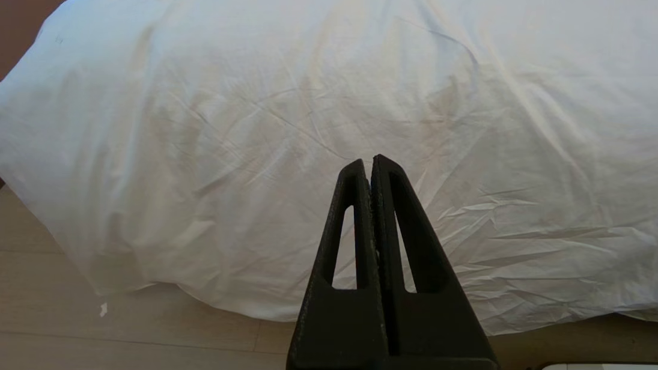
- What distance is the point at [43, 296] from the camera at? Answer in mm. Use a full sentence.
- The scene depth at the point at [43, 296] is 886 mm.
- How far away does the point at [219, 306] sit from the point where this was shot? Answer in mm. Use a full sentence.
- Seen from the camera, the point at [219, 306] lies at a depth of 610 mm.
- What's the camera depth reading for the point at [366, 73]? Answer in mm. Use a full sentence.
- The camera is separated from the point at [366, 73] by 408 mm.
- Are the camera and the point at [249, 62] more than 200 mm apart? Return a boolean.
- True
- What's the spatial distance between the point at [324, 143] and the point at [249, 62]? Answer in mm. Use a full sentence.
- The real-world distance between the point at [324, 143] and the point at [249, 62] is approximately 119 mm.
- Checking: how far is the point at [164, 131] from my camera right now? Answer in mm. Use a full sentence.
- The camera is separated from the point at [164, 131] by 452 mm.
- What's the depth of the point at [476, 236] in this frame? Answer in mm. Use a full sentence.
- From the viewpoint of this photo, the point at [476, 236] is 446 mm away.
